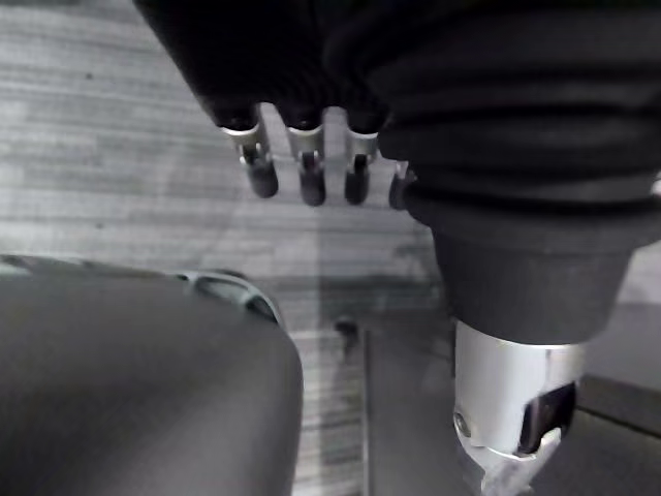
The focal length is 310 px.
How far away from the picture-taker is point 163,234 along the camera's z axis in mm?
563

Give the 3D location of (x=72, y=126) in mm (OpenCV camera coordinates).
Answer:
(-465, -230, 543)

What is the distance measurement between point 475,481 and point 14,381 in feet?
0.649

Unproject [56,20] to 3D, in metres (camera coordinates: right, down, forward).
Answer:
(-0.514, -0.432, 0.553)

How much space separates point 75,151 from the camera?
54.1 centimetres

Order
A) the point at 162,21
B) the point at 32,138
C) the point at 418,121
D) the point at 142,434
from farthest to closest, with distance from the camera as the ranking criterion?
the point at 32,138
the point at 142,434
the point at 162,21
the point at 418,121

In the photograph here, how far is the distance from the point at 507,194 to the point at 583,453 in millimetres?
96

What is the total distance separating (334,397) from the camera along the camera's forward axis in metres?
0.616

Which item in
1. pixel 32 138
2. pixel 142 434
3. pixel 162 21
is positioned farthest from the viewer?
pixel 32 138

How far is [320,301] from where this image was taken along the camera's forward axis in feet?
2.034

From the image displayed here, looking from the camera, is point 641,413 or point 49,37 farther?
point 49,37

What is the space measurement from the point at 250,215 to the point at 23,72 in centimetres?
45.7

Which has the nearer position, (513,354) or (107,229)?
(513,354)

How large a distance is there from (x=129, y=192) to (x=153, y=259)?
12.6 centimetres

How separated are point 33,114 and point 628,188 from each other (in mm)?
787

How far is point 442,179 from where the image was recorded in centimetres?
6.7

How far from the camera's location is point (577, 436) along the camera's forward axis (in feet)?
0.337

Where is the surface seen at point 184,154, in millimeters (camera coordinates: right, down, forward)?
(-288, -193, 582)

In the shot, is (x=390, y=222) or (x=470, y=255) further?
(x=390, y=222)

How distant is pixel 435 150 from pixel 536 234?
2.5cm

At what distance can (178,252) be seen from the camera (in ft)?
1.854

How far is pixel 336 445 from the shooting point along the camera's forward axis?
611 mm

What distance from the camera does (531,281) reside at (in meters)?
0.074
